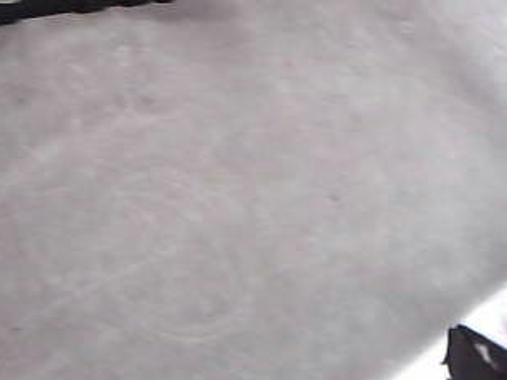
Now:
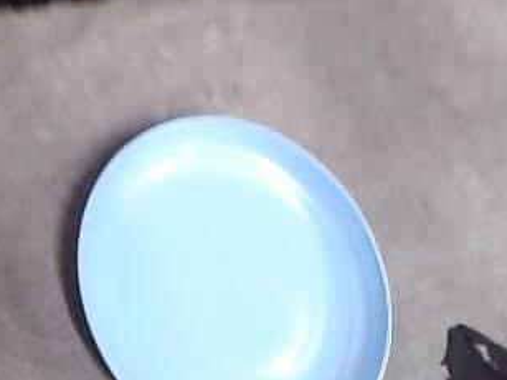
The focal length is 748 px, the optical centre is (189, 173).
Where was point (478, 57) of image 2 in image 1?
[376, 66]
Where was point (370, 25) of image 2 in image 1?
[273, 41]
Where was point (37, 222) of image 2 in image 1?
out of view
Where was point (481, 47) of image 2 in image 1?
[378, 57]
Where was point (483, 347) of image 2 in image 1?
on the gripper
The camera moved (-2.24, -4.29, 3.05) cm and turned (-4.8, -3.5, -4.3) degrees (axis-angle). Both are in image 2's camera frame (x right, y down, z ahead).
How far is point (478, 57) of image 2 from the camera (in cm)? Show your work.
Match in image 1: (376, 66)
Lens distortion: small
Without the rotation = (376, 66) rotated by (4.8, 3.5, 4.3) degrees = (439, 15)
Parallax in y = 15 − 57 = -42 px
Pixels from centre = 15 − 173 = -158 px
Depth = (focal length × move down − pixels from centre × move ahead) ÷ parallax = (748 × (-4.29) − (-158) × 3.05) ÷ (-42) = (-3208.92 − (-481.9)) ÷ (-42) = -2727.02 ÷ (-42) = 64.9 cm
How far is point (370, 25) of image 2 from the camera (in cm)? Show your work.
Match in image 1: (273, 41)
Lens distortion: small
Without the rotation = (273, 41) rotated by (4.8, 3.5, 4.3) degrees = (334, -18)
Parallax in y = -18 − 25 = -43 px
Pixels from centre = -18 − 173 = -191 px
Depth = (focal length × move down − pixels from centre × move ahead) ÷ parallax = (748 × (-4.29) − (-191) × 3.05) ÷ (-43) = (-3208.92 − (-582.55)) ÷ (-43) = -2626.37 ÷ (-43) = 61.1 cm
